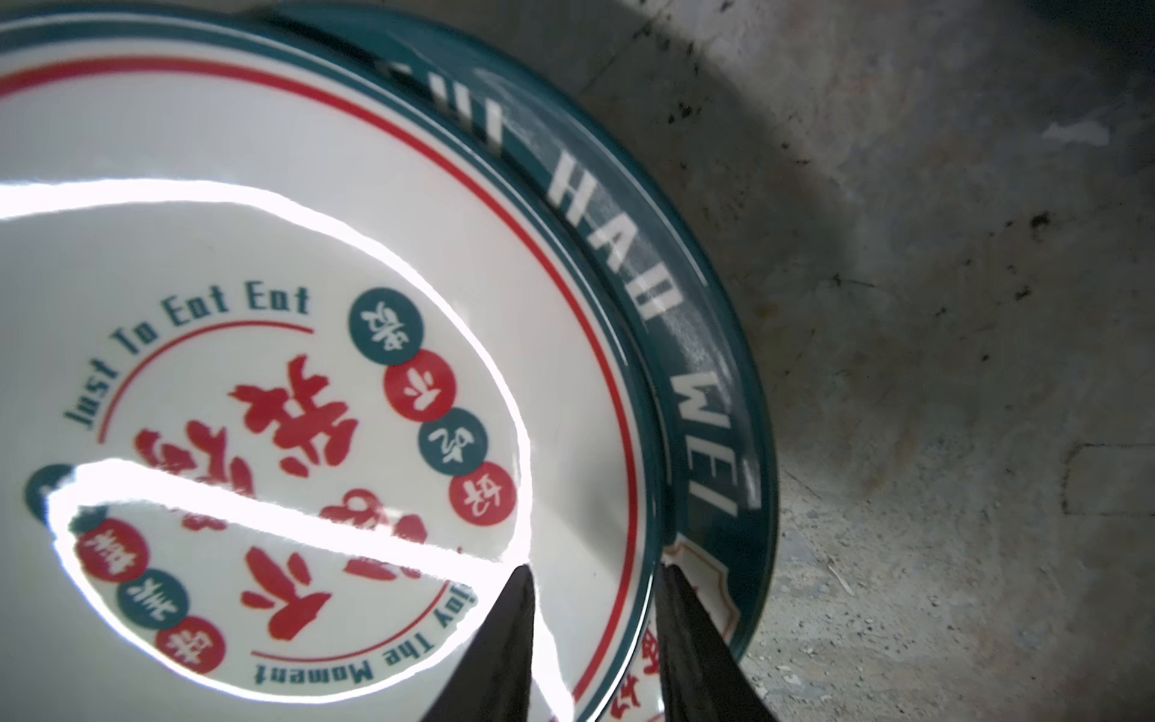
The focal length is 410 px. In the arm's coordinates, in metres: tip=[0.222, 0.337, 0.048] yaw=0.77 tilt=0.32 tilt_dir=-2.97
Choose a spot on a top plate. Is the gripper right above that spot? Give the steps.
Top plate: at (258, 339)
Where the gripper would land: (600, 554)
Offset right in the image ~ -0.086 m
Offset up in the image ~ 0.050 m
Image right, in the arm's axes = (cos(yaw), sin(yaw)) = (cos(0.77), sin(0.77)) = (0.718, 0.696)
Image up, in the arm's axes = (-sin(yaw), cos(yaw)) = (-0.696, 0.718)
Move = offset right * image right + offset up * image up = -0.086 * (0.718, 0.696) + 0.050 * (-0.696, 0.718) = (-0.097, -0.024) m
Goal = tip + move = (0.222, 0.337) + (-0.097, -0.024) = (0.125, 0.313) m
Distance to move = sqrt((-0.097)**2 + (-0.024)**2) = 0.100 m
Lined up (within 0.02 m)? 0.100 >= 0.02, so no
